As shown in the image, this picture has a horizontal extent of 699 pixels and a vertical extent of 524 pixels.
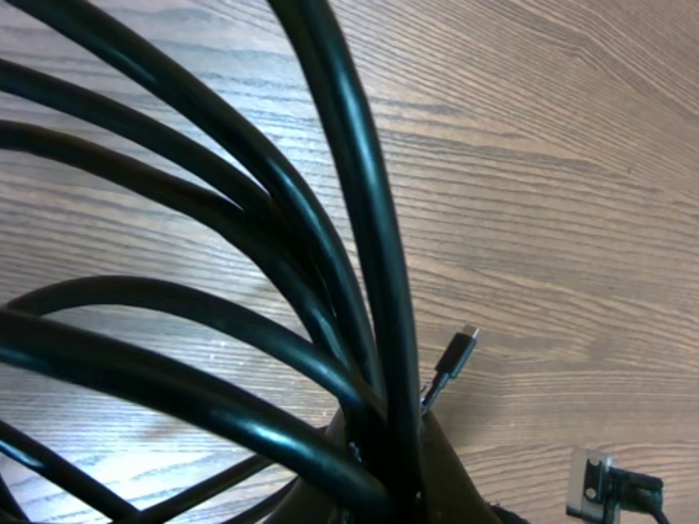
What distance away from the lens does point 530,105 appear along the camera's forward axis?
38.9 cm

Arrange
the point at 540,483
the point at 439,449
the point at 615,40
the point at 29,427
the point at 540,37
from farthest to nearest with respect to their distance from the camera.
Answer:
the point at 540,483, the point at 615,40, the point at 540,37, the point at 29,427, the point at 439,449

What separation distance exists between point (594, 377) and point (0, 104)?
531mm

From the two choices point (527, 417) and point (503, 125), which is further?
point (527, 417)

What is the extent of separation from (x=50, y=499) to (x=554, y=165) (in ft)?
1.469

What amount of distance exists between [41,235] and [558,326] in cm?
41.8

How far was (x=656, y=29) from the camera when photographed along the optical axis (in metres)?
0.427

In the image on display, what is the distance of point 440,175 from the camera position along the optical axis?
36.9 centimetres

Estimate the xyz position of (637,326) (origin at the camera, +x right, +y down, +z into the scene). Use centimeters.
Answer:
(31.6, 7.1, 48.9)

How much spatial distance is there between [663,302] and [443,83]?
364 millimetres

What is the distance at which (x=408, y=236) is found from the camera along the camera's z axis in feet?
1.207

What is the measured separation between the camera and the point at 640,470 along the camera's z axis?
535mm

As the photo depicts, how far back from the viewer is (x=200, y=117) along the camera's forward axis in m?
0.079

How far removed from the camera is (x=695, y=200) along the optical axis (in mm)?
490

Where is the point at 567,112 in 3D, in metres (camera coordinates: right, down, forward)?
(0.194, -0.133, 0.404)

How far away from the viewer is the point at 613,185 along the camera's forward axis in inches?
17.34

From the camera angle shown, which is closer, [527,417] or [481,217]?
[481,217]
